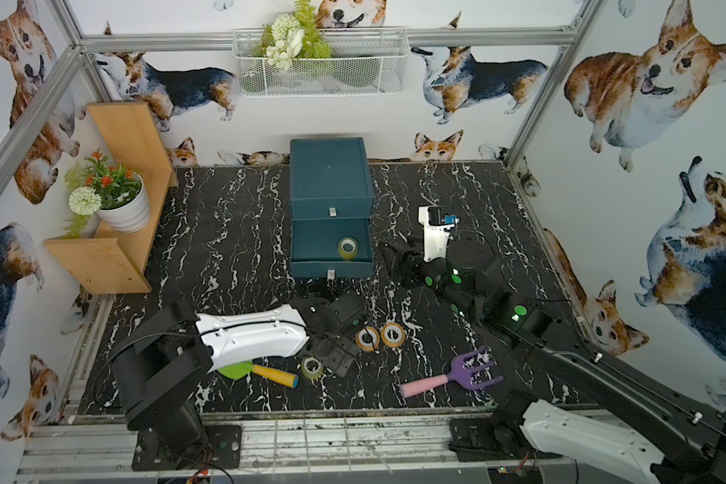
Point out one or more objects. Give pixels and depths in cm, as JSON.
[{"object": "white potted flower plant", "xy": [97, 189], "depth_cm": 88.9}, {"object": "green fern white flowers", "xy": [289, 37], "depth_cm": 80.4}, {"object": "purple pink toy fork", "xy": [463, 374], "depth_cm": 83.9}, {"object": "wooden corner shelf", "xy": [113, 260], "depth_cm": 83.9}]
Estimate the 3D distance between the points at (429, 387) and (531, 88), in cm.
83.0
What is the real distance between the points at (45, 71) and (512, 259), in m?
1.188
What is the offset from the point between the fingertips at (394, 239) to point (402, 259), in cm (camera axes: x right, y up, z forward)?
-0.7, -2.4, -9.2
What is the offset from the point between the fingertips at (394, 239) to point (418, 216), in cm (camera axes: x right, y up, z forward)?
2.3, 4.8, -8.3
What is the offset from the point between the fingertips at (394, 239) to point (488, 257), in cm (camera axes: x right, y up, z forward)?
8.5, -0.3, -20.6
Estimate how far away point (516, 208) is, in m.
1.130
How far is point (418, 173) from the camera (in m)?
1.230
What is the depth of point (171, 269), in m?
1.015
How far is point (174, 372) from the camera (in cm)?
43.9
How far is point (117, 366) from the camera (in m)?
0.470
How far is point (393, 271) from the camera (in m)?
0.672
